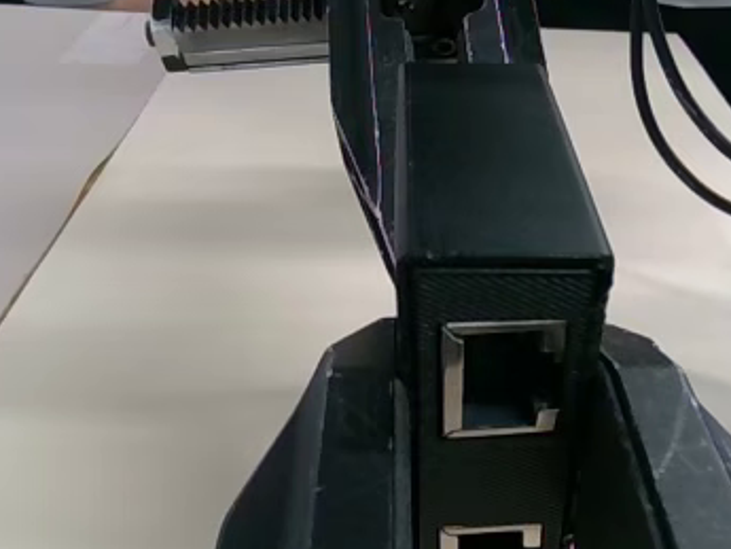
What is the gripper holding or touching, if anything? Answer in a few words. Nothing that can be clearly seen
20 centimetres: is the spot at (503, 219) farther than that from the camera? no
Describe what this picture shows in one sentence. A black device with metal-rimmed, squarish port openings in its front stands over a pale surface, with a ridged metal part at the upper left and black cables at the upper right.
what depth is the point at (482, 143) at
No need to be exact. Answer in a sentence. Relative to the camera, the point at (482, 143) sits at a depth of 9 centimetres.
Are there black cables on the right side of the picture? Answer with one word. Yes
